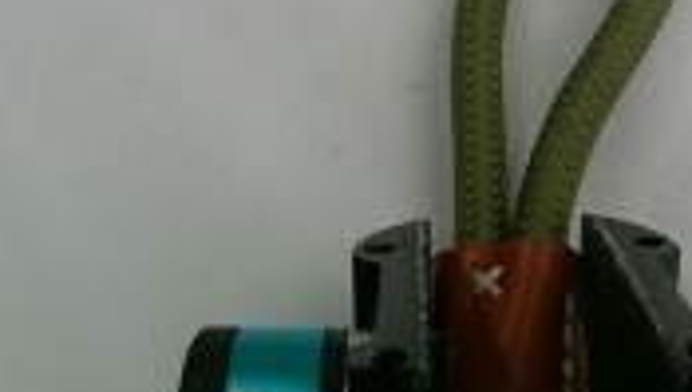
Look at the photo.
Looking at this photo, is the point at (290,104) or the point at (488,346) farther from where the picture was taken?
point at (290,104)
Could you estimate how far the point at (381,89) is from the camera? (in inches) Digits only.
5.1
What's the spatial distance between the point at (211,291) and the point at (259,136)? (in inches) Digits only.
0.9
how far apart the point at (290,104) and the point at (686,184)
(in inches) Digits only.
2.3
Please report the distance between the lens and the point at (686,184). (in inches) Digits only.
4.6
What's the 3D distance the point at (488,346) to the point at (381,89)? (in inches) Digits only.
2.1
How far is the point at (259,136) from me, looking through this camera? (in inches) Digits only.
5.1
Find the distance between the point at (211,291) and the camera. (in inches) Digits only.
4.8
